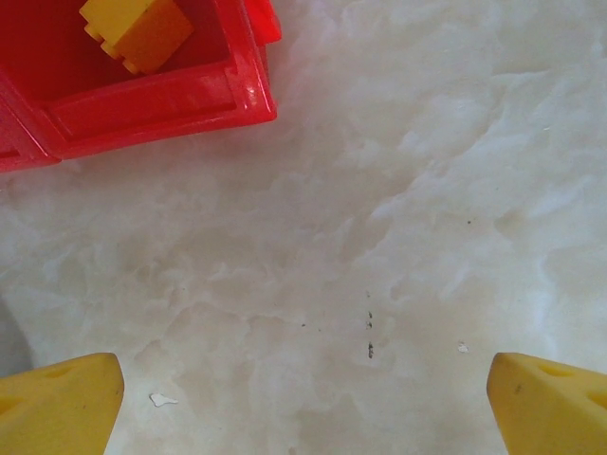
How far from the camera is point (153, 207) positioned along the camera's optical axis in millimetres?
209

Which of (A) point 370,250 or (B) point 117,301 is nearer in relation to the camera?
(A) point 370,250

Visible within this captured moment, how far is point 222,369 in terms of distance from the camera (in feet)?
0.619

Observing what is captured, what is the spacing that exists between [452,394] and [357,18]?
18.7cm

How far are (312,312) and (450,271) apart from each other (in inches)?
2.62

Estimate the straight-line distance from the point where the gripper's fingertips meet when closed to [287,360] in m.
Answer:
0.092

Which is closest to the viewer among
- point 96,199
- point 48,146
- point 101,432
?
point 101,432

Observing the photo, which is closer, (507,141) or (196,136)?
(507,141)

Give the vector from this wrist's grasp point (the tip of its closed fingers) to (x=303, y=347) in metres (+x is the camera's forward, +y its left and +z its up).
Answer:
(0.086, 0.001, -0.021)

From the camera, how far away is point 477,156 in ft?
0.555

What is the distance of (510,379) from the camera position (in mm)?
86

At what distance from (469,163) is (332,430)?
0.139m

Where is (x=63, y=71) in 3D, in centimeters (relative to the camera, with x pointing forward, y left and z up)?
(20.1, 13.1, 8.7)

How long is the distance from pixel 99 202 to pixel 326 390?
166 mm

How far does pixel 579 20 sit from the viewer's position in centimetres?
16.4

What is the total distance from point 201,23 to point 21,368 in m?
0.228

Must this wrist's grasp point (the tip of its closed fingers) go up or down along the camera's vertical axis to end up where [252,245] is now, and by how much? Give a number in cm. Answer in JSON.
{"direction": "up", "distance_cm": 2.8}

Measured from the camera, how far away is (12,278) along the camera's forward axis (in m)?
0.228

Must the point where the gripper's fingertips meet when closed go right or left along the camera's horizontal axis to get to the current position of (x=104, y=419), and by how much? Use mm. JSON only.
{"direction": "left", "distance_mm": 48}

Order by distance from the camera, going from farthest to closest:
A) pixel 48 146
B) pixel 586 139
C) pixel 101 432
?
pixel 48 146
pixel 586 139
pixel 101 432

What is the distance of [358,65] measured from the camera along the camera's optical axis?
188 mm

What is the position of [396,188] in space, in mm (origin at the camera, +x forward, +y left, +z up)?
(177, -44, 21)

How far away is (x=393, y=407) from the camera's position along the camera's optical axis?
0.167 meters

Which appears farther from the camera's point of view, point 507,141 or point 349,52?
point 349,52

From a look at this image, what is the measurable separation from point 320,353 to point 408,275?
55 millimetres

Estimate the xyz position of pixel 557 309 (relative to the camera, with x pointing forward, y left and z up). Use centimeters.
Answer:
(15.5, -10.6, -3.3)

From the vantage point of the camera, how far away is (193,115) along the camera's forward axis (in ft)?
0.562
